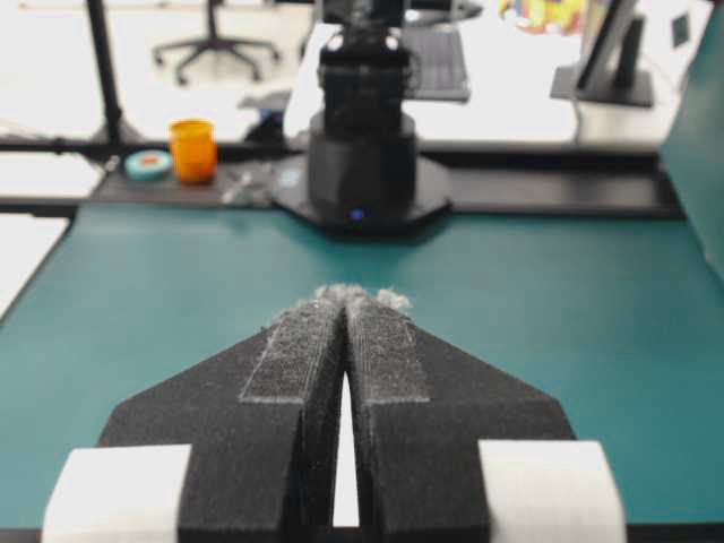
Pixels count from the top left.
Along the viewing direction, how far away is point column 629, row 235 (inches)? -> roughly 31.1 in
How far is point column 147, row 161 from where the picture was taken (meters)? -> roughly 0.896 m
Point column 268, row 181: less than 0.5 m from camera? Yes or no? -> no
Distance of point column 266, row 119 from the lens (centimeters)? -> roughly 102.9 cm
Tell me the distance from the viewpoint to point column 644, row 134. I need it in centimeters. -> roughly 105.6 cm
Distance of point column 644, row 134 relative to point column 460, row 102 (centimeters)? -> roughly 27.8 cm
